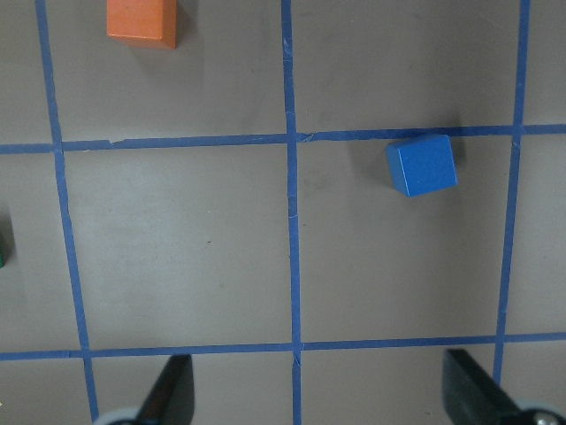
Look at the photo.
### What's the camera depth reading for point [138, 136], in m? Round it. Answer in JSON.
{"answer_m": 0.43}

### From the camera, how far is point [233, 133], in m? Round it. Answer in JSON.
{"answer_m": 0.43}

### how far away is point [356, 88] from the camera in this shot
Use m. Round it. Answer in JSON.
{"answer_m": 0.42}

### How far does point [286, 23] lie from the point of view of this shot, in m? Round it. Answer in JSON.
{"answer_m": 0.41}

### Quick one: depth of point [370, 112], in m? Round it. Answer in JSON.
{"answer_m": 0.43}

### What is the direct line distance between point [370, 112] and point [286, 23], in m? Round it. Answer in JSON.
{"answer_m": 0.12}

